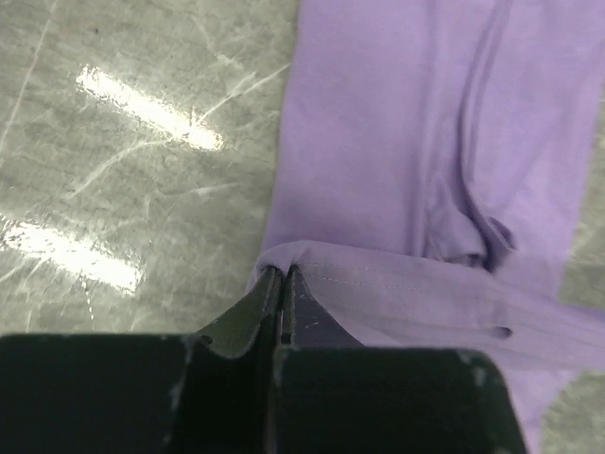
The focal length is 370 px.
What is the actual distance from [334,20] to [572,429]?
0.35 metres

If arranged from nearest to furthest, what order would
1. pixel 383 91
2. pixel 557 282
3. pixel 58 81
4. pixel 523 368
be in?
pixel 58 81
pixel 383 91
pixel 523 368
pixel 557 282

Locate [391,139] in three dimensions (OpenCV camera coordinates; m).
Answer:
(0.051, -0.051, 0.208)

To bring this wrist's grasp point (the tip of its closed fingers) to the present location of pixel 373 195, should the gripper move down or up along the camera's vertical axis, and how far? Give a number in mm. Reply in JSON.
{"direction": "up", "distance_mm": 37}

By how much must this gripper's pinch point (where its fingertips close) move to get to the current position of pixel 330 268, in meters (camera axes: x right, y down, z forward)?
(0.021, 0.003, 0.045)

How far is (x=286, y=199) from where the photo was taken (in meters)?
0.20

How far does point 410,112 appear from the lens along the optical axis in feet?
0.68

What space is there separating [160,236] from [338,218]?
96 mm

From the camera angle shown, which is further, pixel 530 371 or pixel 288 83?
pixel 530 371

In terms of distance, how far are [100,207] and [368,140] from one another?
0.14 meters

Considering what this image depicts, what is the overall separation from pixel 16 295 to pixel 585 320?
0.31 metres

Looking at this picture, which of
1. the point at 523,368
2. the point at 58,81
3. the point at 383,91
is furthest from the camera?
the point at 523,368

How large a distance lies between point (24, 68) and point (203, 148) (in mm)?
85

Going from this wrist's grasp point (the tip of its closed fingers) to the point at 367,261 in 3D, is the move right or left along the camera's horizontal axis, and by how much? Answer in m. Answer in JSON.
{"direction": "right", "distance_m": 0.042}

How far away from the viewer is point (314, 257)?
190mm

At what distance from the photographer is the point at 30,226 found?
6.90 inches

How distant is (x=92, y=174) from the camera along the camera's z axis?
0.18 m

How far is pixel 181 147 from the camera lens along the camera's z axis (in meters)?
0.19

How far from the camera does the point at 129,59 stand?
0.18m

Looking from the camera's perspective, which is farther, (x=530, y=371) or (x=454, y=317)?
(x=530, y=371)

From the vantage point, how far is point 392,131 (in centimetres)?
20.7

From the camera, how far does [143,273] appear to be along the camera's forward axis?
192 millimetres

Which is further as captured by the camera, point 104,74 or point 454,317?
point 454,317

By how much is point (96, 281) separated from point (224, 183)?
0.08 meters

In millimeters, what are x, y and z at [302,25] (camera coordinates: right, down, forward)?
(1, -107, 192)

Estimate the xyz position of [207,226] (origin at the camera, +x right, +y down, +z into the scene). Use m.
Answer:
(-0.050, -0.002, 0.197)

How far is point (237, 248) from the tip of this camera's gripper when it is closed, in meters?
0.06
